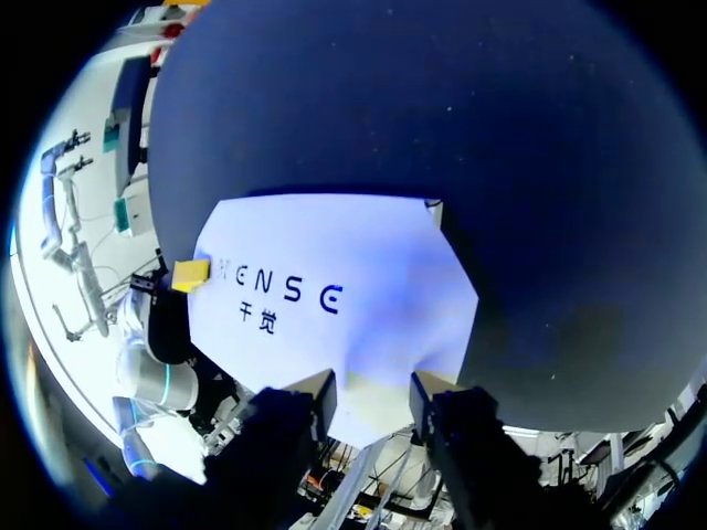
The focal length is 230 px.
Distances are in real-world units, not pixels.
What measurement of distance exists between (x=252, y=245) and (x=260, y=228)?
16mm

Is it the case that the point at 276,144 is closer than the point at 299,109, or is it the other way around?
the point at 299,109

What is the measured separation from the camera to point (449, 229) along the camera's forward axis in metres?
0.148

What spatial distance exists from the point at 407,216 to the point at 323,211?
0.184 feet

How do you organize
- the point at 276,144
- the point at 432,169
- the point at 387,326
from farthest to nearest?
the point at 276,144 > the point at 432,169 > the point at 387,326

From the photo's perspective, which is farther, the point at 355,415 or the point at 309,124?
the point at 309,124

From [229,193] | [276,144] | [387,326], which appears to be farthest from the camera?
[229,193]

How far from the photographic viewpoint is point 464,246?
0.148 m

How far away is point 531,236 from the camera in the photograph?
12.3 cm

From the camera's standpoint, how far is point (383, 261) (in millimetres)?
129

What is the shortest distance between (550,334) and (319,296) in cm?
17.8

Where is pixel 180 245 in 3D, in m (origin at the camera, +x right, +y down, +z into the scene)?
(-0.390, -0.078, 0.355)

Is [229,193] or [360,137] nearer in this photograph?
[360,137]

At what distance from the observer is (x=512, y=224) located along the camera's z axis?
0.416 ft

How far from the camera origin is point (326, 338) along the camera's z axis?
122 mm

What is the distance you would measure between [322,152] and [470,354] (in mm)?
209

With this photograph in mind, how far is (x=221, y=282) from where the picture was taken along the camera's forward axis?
0.592ft

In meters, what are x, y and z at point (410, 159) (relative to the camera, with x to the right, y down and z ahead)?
(0.027, -0.083, 0.138)

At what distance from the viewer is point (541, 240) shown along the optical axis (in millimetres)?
120

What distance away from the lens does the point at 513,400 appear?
18.1cm

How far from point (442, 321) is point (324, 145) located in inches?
6.06

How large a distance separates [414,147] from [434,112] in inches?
1.16

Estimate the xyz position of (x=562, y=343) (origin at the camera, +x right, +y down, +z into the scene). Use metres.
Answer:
(0.160, 0.050, 0.138)
